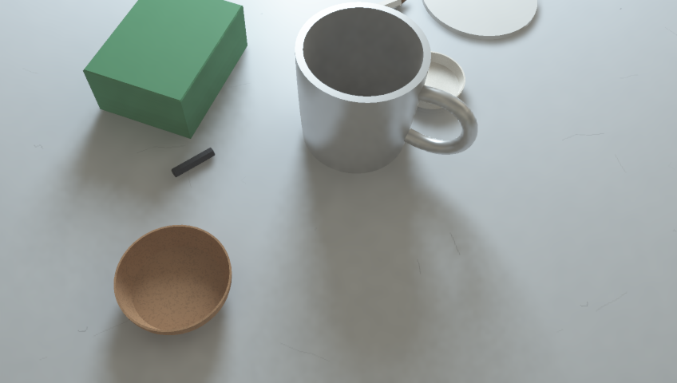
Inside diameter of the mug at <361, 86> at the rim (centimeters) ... 7.4 cm
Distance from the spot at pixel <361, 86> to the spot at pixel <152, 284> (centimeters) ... 20.3 cm
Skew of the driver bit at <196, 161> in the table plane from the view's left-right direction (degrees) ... 38°
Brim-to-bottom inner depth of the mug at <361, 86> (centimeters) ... 8.0 cm
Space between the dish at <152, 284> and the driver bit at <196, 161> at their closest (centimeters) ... 4.8 cm
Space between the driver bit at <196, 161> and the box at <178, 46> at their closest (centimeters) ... 1.6 cm
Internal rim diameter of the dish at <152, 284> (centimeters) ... 6.5 cm
